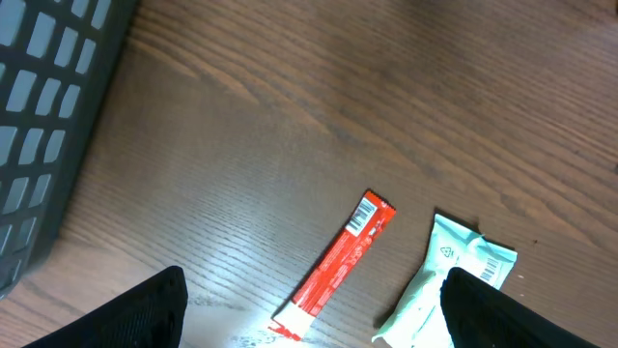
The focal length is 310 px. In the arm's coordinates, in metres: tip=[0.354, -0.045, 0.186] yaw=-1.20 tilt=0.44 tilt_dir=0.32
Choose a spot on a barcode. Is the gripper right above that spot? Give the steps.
Barcode: at (365, 209)
Spot straight below the gripper: (304, 207)
Offset right in the picture ≈ 0.056 m
Offset up in the picture ≈ 0.000 m
Picture right, in the arm's axes = (cos(yaw), sin(yaw)) = (cos(-1.20), sin(-1.20)) = (0.362, -0.932)
Picture up, in the arm's axes = (-sin(yaw), cos(yaw)) = (0.932, 0.362)
Move = offset right × picture right + offset up × picture up = 0.056 × (0.362, -0.932) + 0.000 × (0.932, 0.362) = (0.020, -0.052) m
New position = tip + move = (0.354, -0.045) + (0.020, -0.052) = (0.374, -0.097) m
Length of the move = √(0.020² + (-0.052)²) = 0.056 m
Lined up (within 0.02 m)? 0.056 ≥ 0.02, so no
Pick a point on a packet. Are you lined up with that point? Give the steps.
Packet: at (415, 329)
Spot straight below the gripper: (304, 207)
Offset right in the picture ≈ 0.098 m
Offset up in the picture ≈ -0.102 m
Picture right, in the arm's axes = (cos(yaw), sin(yaw)) = (cos(-1.20), sin(-1.20)) = (0.362, -0.932)
Picture up, in the arm's axes = (-sin(yaw), cos(yaw)) = (0.932, 0.362)
Move = offset right × picture right + offset up × picture up = 0.098 × (0.362, -0.932) + (-0.102) × (0.932, 0.362) = (-0.060, -0.128) m
New position = tip + move = (0.354, -0.045) + (-0.060, -0.128) = (0.294, -0.173) m
Length of the move = √((-0.060)² + (-0.128)²) = 0.141 m
Lined up (within 0.02 m)? 0.141 ≥ 0.02, so no
